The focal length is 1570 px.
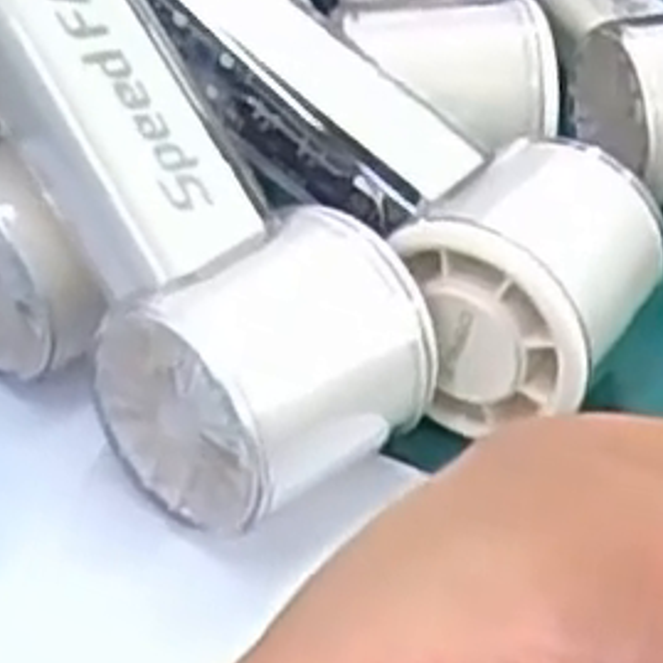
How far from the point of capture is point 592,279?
1.263ft

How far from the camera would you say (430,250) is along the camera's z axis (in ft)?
1.17

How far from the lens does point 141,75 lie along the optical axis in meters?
0.34

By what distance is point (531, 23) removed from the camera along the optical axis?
431 mm

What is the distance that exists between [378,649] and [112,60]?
0.20 metres

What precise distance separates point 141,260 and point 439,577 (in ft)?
0.55

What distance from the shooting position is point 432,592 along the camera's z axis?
18.5 centimetres

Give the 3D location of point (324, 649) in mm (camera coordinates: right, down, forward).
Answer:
(-1, 35, 175)

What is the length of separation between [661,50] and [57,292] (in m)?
0.18

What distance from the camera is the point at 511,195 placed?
388 millimetres

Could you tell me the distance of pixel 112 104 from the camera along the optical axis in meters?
0.34

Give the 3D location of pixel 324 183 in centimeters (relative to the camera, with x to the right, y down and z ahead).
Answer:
(-0.2, -3.6, 38.2)

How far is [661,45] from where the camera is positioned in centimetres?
43.3

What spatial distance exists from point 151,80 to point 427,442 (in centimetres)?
10.9

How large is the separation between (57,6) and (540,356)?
13.4 centimetres

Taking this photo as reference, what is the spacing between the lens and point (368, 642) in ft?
0.58

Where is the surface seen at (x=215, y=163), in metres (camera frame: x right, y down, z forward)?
(-0.026, -0.037, 0.346)

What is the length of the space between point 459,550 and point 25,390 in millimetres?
212
